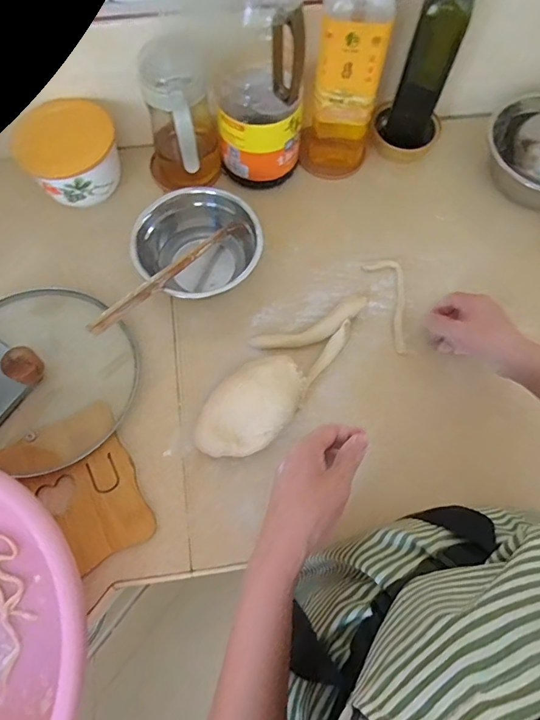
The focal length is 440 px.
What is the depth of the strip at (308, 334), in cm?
54.2
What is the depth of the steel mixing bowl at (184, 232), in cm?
54.1
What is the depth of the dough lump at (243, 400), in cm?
48.2
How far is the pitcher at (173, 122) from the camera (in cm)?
56.9
